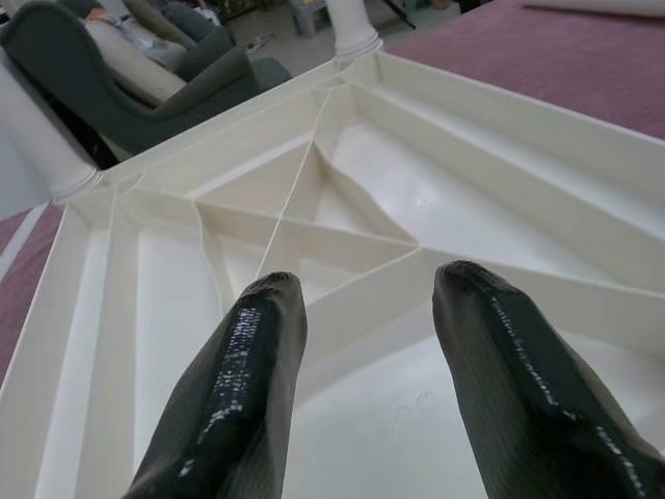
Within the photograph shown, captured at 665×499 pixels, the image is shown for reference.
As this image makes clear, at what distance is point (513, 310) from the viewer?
0.070 m

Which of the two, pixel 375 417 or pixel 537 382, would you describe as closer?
pixel 537 382

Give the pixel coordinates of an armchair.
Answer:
[156, 84]

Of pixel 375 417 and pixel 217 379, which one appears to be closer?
pixel 217 379

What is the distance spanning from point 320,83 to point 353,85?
0.085 feet

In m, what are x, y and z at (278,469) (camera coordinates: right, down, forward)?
(-0.009, 0.035, 0.067)

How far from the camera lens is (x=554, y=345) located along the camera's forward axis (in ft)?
0.210

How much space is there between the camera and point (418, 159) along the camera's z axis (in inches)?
10.22

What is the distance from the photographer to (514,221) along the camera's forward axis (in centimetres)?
19.3

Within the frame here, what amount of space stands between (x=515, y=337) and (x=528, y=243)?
12.9 cm

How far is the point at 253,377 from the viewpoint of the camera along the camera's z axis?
6.0 centimetres

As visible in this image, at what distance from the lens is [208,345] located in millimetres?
68

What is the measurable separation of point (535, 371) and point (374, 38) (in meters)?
0.354

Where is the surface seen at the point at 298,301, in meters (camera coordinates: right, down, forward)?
(-0.008, 0.011, 0.092)

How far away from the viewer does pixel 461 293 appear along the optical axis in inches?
3.20

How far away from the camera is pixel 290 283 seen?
0.090m
